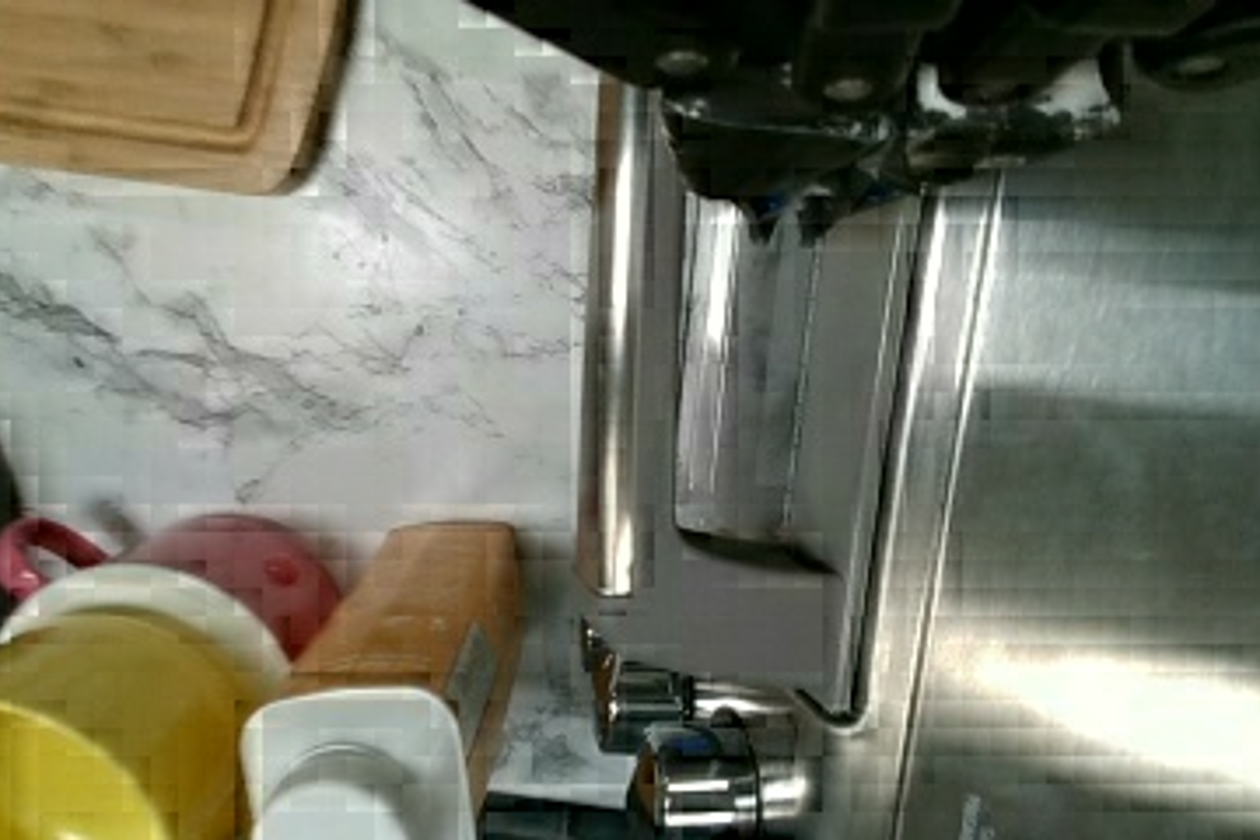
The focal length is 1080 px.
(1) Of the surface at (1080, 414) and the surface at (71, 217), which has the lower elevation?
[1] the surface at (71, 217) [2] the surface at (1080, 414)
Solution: [1]
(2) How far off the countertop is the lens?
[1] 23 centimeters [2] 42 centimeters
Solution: [2]
